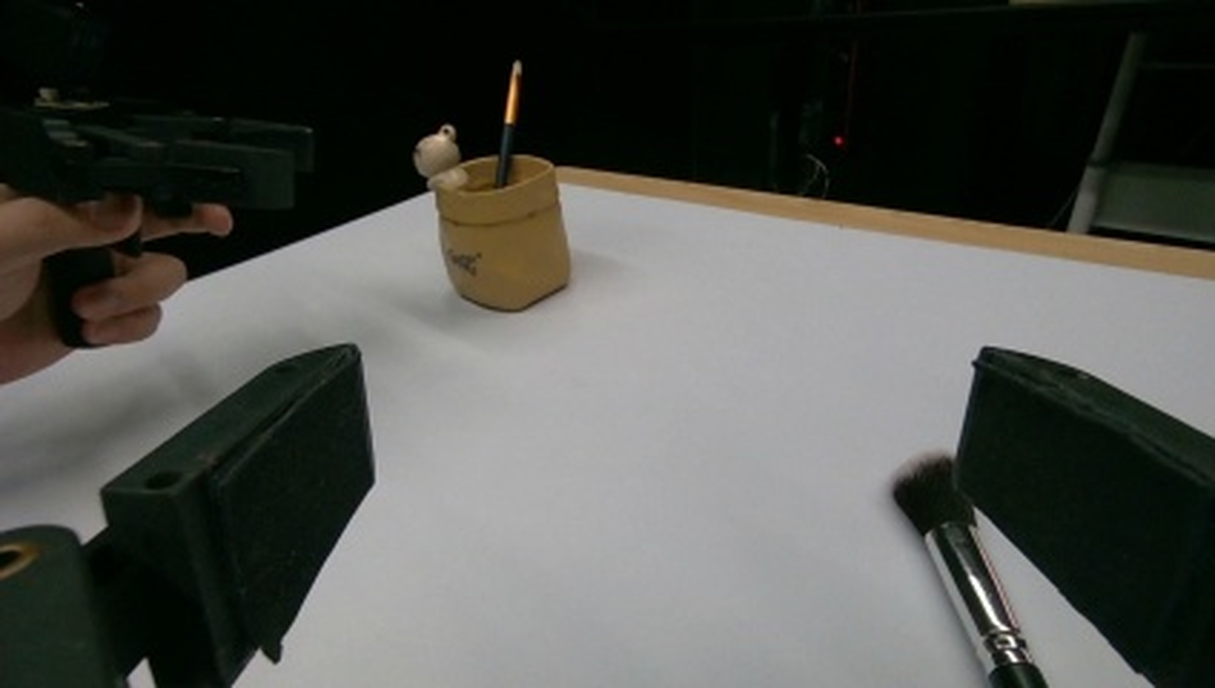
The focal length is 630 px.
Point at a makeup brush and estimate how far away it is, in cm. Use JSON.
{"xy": [938, 508], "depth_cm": 19.5}
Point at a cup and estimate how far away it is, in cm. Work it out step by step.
Pixel: (502, 245)
Edges: (443, 244), (562, 223)
Apparent span = √((562 - 443)² + (244 - 223)²) = 121 px
Physical span ≈ 7.3 cm
Depth = focal length × physical span / apparent span = 630 × 7.3 / 121 = 38.0 cm
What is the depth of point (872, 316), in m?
0.328
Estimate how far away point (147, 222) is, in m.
0.290
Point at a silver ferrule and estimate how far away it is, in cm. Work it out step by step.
Pixel: (958, 557)
Edges: (954, 607), (999, 587)
Apparent span = √((999 - 954)² + (607 - 587)²) = 49 px
Physical span ≈ 1.3 cm
Depth = focal length × physical span / apparent span = 630 × 1.3 / 49 = 16.7 cm
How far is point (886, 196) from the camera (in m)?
1.774
